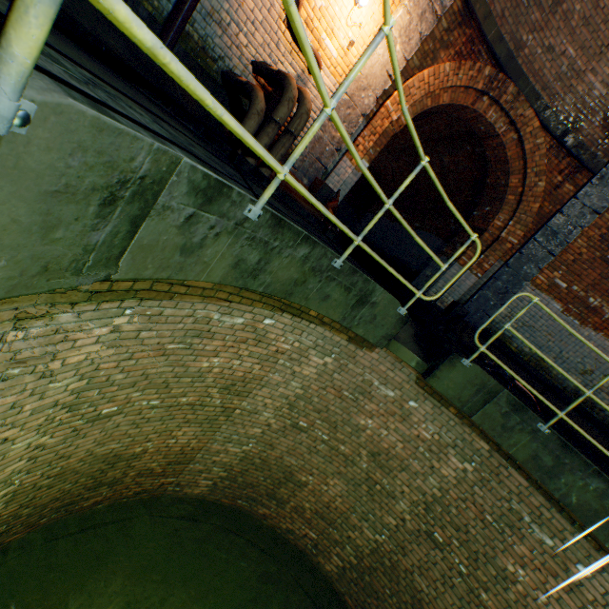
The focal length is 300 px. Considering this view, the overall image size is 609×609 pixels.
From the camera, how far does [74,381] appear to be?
8.07ft

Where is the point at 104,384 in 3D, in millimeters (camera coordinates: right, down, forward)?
(-1840, 739, 2797)

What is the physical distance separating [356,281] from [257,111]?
2.57 metres

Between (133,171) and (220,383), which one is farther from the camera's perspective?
(220,383)

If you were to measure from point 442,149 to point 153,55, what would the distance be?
11.9 metres

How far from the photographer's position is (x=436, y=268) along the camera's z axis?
8.10 meters

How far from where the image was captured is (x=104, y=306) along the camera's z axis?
2.11m

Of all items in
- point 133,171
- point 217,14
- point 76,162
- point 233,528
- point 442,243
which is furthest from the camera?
point 442,243

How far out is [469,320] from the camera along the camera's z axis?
24.9 ft

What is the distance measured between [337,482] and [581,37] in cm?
1008

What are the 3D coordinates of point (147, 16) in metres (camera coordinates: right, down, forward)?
(-1.85, -3.37, 3.57)

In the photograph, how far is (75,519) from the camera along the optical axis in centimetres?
437

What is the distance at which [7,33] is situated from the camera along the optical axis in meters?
0.57

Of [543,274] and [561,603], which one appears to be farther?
[543,274]

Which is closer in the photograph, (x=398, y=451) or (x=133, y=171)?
(x=133, y=171)

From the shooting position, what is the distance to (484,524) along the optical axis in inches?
197

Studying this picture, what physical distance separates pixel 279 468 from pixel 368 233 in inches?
499

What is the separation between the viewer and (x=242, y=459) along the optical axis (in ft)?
17.7

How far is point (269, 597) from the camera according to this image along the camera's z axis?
644cm

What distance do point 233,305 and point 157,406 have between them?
1.65 m

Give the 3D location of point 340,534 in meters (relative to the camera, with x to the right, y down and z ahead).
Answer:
(0.69, 4.46, 5.91)

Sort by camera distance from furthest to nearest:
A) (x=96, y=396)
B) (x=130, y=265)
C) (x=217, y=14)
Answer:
(x=217, y=14) → (x=96, y=396) → (x=130, y=265)

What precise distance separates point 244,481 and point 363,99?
742cm
